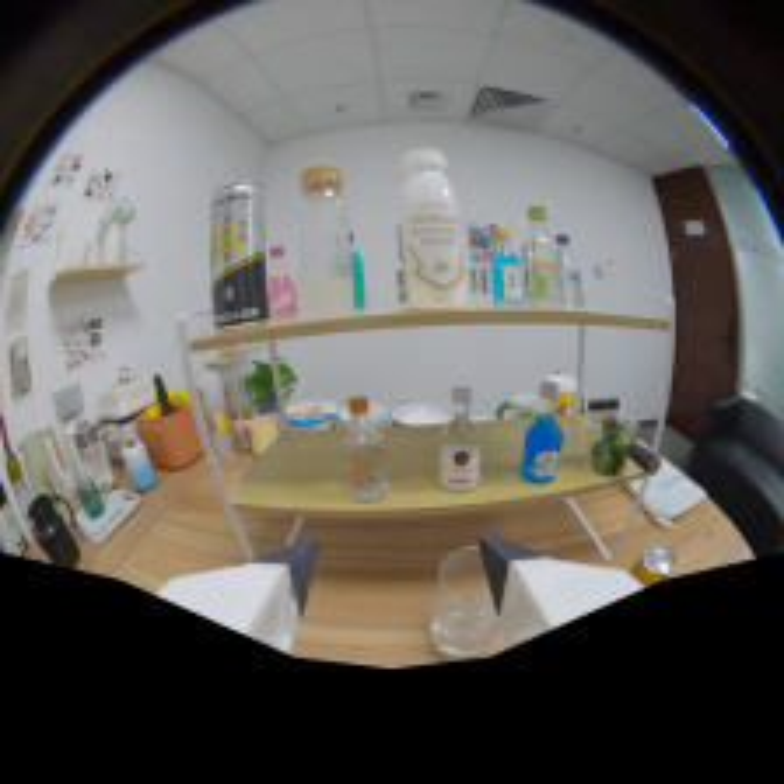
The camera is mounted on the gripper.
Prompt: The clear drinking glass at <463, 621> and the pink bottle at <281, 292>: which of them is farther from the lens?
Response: the pink bottle

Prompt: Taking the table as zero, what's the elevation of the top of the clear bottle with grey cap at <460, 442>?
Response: 25.2 cm

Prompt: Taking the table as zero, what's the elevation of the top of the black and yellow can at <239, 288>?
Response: 45.9 cm

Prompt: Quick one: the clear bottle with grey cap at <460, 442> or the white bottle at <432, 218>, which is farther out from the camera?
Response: the clear bottle with grey cap

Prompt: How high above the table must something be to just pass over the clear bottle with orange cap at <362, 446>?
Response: 25.1 cm

